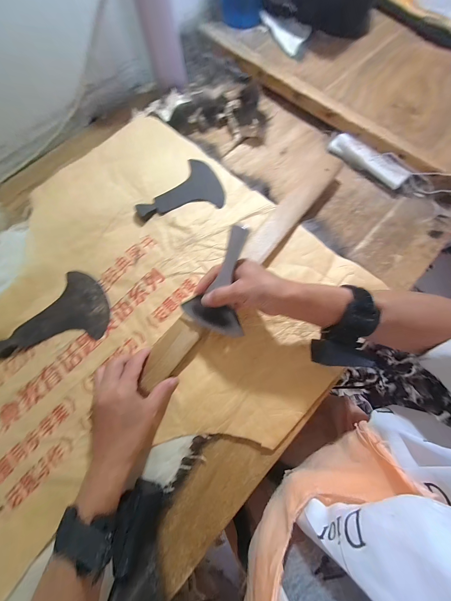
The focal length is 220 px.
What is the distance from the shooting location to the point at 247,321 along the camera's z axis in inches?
12.81

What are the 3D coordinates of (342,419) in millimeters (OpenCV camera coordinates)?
(192, 196, 356)

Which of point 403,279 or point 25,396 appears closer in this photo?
point 25,396

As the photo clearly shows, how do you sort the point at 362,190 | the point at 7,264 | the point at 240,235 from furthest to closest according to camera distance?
1. the point at 362,190
2. the point at 7,264
3. the point at 240,235

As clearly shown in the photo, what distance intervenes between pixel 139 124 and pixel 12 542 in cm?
67.4

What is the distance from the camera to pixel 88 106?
0.45m

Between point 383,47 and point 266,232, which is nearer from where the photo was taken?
point 266,232

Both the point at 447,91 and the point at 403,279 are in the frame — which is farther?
the point at 447,91

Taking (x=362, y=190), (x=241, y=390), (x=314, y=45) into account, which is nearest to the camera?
(x=241, y=390)

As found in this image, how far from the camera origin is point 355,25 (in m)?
0.45

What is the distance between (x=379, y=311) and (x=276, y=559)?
251mm

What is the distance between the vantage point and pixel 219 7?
46.8cm

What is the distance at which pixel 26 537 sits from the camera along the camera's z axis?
0.26 metres

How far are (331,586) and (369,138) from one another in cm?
59.5

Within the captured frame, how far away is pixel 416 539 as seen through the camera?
0.12m

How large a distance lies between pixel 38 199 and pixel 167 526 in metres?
0.53

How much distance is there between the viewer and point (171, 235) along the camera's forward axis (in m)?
0.37

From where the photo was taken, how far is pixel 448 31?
46.5 cm

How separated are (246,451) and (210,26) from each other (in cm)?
83.8

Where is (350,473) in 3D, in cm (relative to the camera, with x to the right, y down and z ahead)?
(12.4, 17.2, 21.5)

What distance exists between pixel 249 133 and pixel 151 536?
64.5 centimetres

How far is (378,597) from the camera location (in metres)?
0.12

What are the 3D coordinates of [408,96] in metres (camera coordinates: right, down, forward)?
(0.355, -0.397, 0.421)
